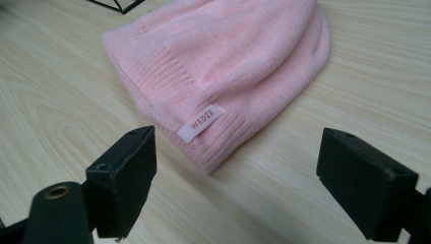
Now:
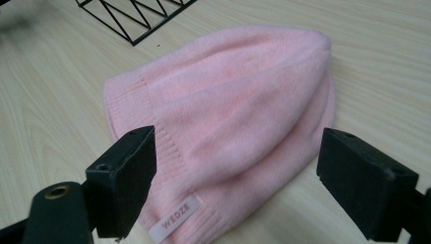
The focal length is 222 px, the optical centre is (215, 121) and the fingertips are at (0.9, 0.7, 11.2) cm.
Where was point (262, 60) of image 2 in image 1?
[258, 1]
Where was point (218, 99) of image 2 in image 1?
[225, 25]
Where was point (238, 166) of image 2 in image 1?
[255, 71]
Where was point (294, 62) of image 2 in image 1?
out of view
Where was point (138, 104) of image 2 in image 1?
[144, 43]
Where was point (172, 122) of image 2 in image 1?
[182, 51]
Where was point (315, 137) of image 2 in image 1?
[317, 55]
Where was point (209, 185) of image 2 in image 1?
[229, 94]
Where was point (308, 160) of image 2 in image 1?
[314, 73]
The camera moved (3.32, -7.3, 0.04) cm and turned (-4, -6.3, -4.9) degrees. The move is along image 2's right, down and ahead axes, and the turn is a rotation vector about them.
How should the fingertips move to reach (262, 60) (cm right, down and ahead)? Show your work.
Match in image 1: (258, 1)
Lens distortion: small
With the camera's turn undone = (258, 1) rotated by (4, 6.3, 4.9) degrees = (298, -18)
Disparity in y = -18 - 60 = -78 px
Pixels from centre = -18 - 121 = -139 px
Depth = (focal length * move down - pixels from centre * move ahead) / disparity = (222 * (-7.3) - (-139) * 0.04) / (-78) = (-1620.6 - (-5.56)) / (-78) = -1615.04 / (-78) = 20.7 cm
Right of the camera = (x - centre x) * depth / focal length = (262 - 215) * 20.7 / 222 = 4.4 cm
Down from the camera = (y - centre y) * depth / focal length = (60 - 121) * 20.7 / 222 = -5.7 cm
From the fingertips = (right, down, depth) - fingertips = (4.4, -5.7, 20.7) - (0.9, 0.7, 11.2) = (3.5, -6.4, 9.5) cm
Would closing now pinch that exact spot? no
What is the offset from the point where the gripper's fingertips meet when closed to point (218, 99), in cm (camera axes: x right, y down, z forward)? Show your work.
Match in image 1: (225, 25)
Lens distortion: small
With the camera's turn undone = (225, 25) rotated by (4, 6.3, 4.9) degrees = (260, 7)
Disparity in y = 7 - 99 = -92 px
Pixels from centre = 7 - 121 = -114 px
Depth = (focal length * move down - pixels from centre * move ahead) / disparity = (222 * (-7.3) - (-114) * 0.04) / (-92) = (-1620.6 - (-4.56)) / (-92) = -1616.04 / (-92) = 17.6 cm
Right of the camera = (x - centre x) * depth / focal length = (218 - 215) * 17.6 / 222 = 0.2 cm
Down from the camera = (y - centre y) * depth / focal length = (99 - 121) * 17.6 / 222 = -1.7 cm
From the fingertips = (right, down, depth) - fingertips = (0.2, -1.7, 17.6) - (0.9, 0.7, 11.2) = (-0.7, -2.4, 6.4) cm
Would closing now pinch that exact spot? no
